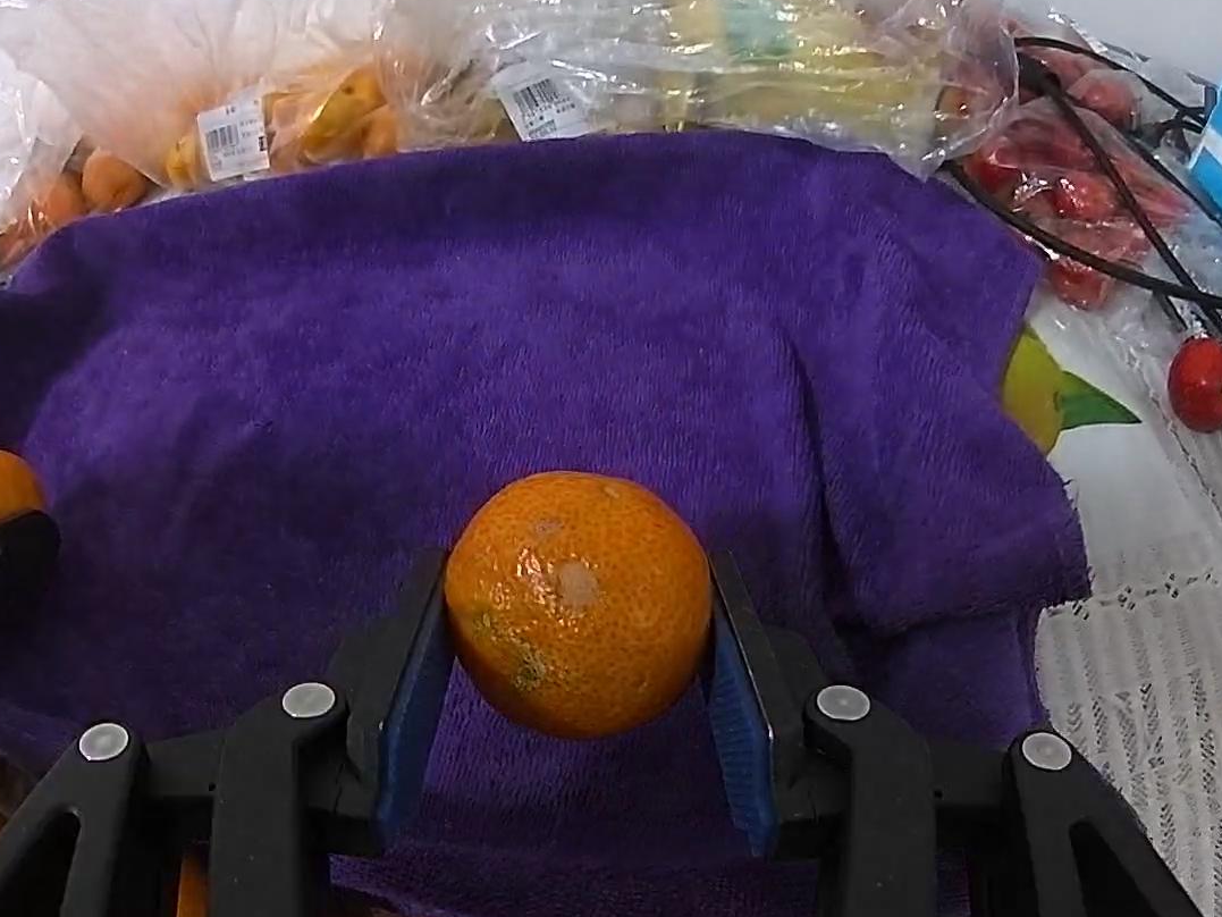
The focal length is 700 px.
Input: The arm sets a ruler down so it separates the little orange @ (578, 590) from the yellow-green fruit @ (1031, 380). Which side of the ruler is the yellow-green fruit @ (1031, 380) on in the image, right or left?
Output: right
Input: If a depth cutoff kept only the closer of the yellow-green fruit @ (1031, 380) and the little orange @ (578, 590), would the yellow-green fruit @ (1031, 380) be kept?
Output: no
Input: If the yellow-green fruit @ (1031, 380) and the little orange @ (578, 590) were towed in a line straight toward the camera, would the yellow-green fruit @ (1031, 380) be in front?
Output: no
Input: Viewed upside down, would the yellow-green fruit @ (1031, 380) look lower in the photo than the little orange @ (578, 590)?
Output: yes
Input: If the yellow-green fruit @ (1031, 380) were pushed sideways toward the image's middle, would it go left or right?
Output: left
